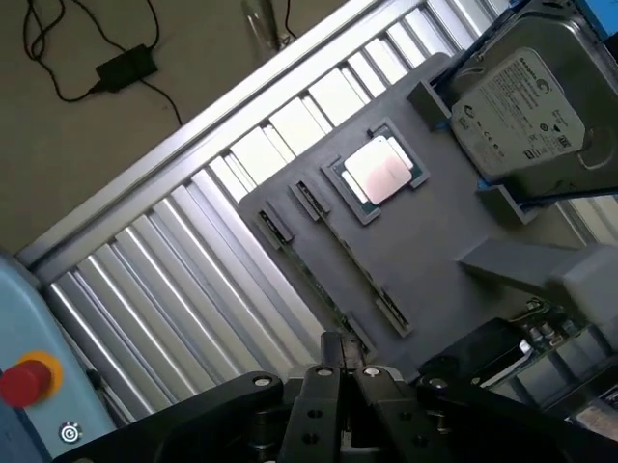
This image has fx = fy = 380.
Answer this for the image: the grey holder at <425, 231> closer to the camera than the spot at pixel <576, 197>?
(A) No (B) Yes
(A)
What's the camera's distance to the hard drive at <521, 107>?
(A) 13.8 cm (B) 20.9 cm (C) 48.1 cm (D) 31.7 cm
(B)
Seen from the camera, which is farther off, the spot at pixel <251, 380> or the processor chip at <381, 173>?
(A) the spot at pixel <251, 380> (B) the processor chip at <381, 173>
(B)
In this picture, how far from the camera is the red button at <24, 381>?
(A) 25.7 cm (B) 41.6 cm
(A)
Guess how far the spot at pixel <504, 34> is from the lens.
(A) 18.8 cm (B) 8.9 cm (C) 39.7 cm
(A)
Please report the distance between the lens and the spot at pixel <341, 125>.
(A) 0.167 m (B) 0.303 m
(B)
